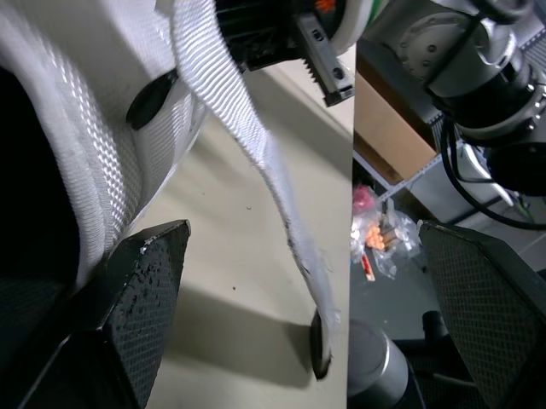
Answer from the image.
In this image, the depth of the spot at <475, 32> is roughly 0.190 m.
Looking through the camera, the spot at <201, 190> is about 0.164 m away.
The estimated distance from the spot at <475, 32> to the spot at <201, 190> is 0.179 m.
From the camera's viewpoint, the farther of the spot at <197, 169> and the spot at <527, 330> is the spot at <197, 169>.
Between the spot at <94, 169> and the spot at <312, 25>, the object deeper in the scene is the spot at <312, 25>.
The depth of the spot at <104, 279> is 0.063 m.
